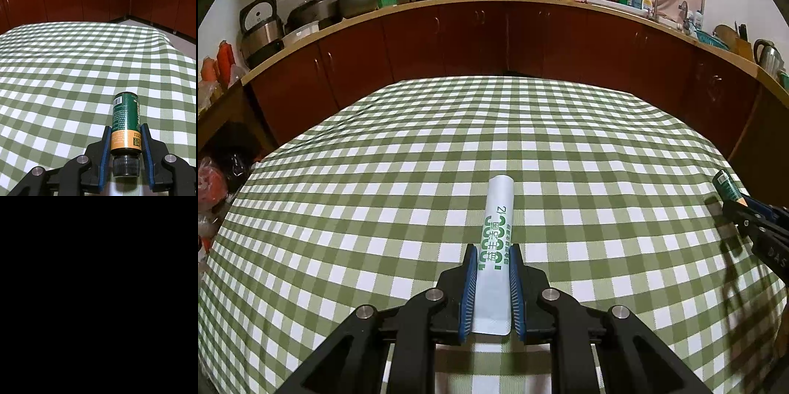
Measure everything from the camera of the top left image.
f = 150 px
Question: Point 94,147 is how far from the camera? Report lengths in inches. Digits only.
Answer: 3.7

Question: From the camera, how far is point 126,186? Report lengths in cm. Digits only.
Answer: 11.3

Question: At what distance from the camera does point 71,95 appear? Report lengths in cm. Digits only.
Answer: 19.3

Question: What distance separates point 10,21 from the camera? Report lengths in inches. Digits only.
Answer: 37.0

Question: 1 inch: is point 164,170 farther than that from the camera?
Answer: yes

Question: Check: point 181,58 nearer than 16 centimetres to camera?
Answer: no

